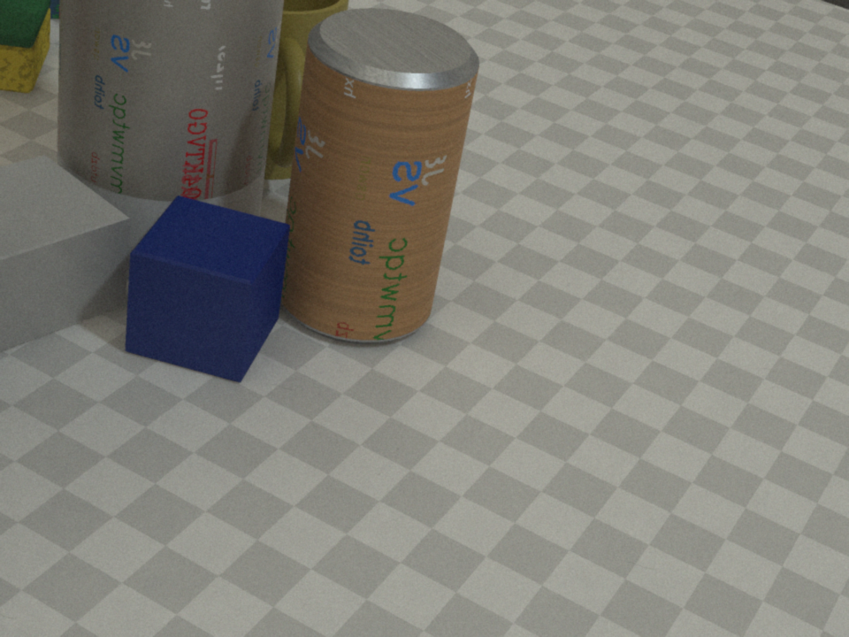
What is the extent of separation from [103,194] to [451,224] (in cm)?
17.4

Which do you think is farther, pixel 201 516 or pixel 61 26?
pixel 61 26

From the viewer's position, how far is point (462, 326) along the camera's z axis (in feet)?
2.015

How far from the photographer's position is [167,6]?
1.756 ft

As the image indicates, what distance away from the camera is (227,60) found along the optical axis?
0.557 m

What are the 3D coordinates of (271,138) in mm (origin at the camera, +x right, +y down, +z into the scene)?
(-72, -84, 675)

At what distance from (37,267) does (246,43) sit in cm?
11.7

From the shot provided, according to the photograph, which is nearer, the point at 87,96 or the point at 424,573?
the point at 424,573

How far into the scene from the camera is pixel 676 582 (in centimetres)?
50.4

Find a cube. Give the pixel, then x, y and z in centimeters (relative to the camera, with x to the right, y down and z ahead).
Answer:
(205, 287), at (-8.1, -1.1, 53.6)

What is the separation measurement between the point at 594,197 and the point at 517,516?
25.3 centimetres

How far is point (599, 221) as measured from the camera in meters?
0.709

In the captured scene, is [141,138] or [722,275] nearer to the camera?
[141,138]

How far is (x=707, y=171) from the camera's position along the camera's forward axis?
2.540ft

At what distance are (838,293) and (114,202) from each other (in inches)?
13.45

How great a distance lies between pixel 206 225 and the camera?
1.830 ft

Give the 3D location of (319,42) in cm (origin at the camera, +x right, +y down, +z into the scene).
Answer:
(-3.9, -10.3, 53.7)

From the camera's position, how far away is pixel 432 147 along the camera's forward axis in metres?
0.542
